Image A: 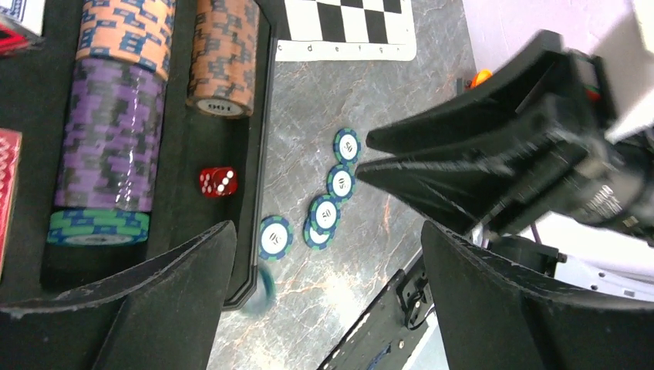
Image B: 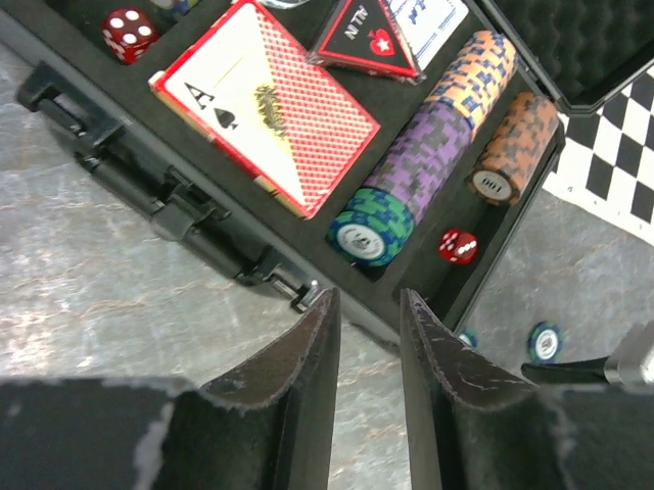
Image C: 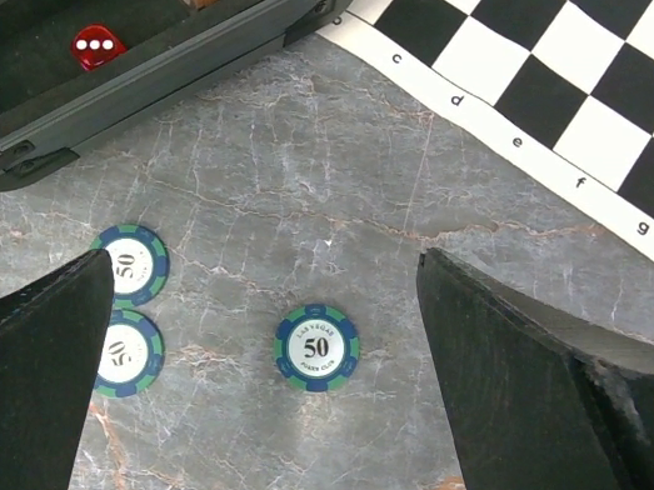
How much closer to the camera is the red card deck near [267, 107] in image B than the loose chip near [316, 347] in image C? 44 mm
